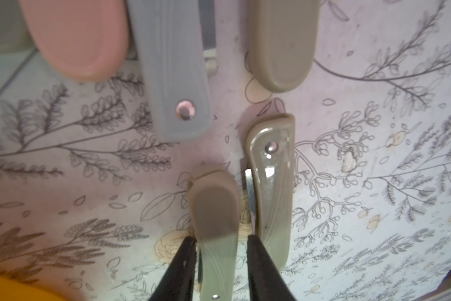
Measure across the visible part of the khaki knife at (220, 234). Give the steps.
True size: about 2.1 cm
Endpoints: (195, 237), (238, 233)
Size in the image = sqrt((238 - 195)^2 + (237 - 233)^2) = 43 px
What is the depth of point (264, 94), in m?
0.073
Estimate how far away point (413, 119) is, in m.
0.097
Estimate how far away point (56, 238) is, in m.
0.078
